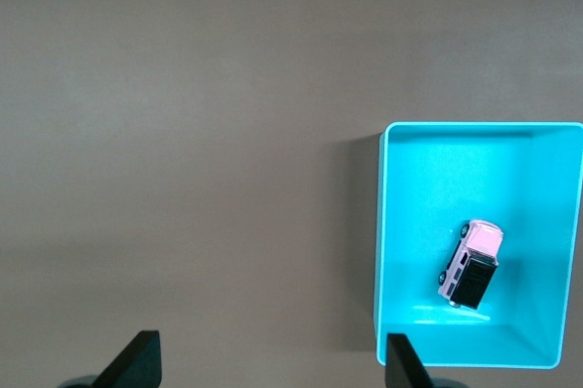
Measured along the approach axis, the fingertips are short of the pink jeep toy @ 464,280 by 0.358 m.
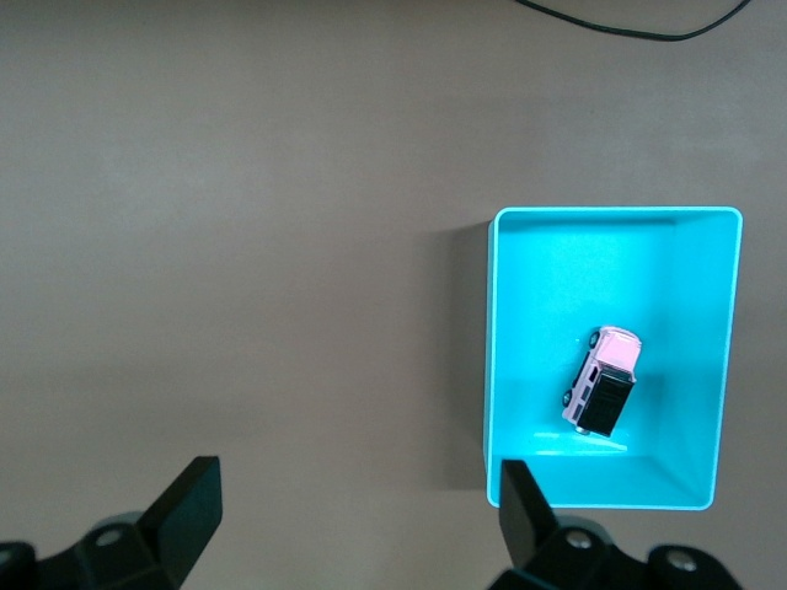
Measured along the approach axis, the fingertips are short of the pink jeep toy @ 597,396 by 0.359 m.
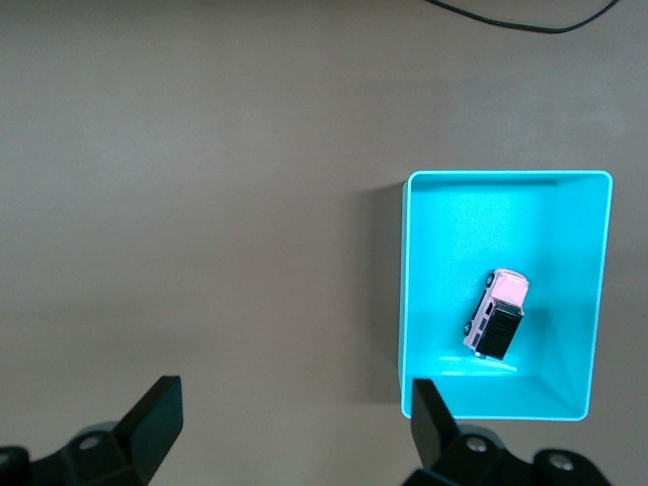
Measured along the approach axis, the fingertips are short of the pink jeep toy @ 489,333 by 0.359 m.
